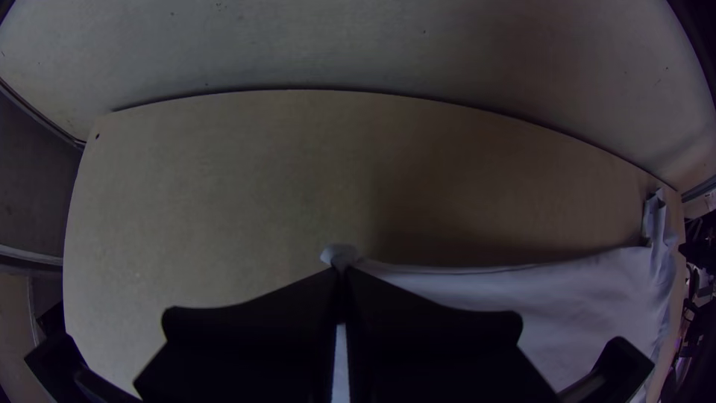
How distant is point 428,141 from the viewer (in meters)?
0.17

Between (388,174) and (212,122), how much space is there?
13.6 centimetres

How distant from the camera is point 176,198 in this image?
0.16 metres

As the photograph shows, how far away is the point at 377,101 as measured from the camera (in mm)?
178

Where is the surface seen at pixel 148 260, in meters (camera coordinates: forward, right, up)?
(0.145, -0.140, -0.041)

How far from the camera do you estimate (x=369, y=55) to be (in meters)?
0.16

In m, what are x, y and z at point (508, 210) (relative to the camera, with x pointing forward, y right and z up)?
(0.161, 0.122, -0.004)

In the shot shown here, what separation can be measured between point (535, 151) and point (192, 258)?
0.928 ft

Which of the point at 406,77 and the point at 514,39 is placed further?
the point at 406,77

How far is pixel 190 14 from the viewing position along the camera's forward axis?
0.11 meters

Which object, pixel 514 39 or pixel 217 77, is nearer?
pixel 514 39

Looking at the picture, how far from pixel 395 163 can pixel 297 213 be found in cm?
7.1

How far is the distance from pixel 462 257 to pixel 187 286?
0.18 metres

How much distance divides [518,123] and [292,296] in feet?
0.74

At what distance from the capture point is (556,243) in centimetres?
15.5

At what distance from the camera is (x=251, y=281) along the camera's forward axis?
0.14 m

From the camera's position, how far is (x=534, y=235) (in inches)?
6.16

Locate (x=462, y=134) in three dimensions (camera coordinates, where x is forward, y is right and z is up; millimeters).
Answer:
(174, 91, 53)

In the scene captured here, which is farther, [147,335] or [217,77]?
[217,77]

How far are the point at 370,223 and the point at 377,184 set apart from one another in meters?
0.03

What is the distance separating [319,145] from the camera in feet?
0.55
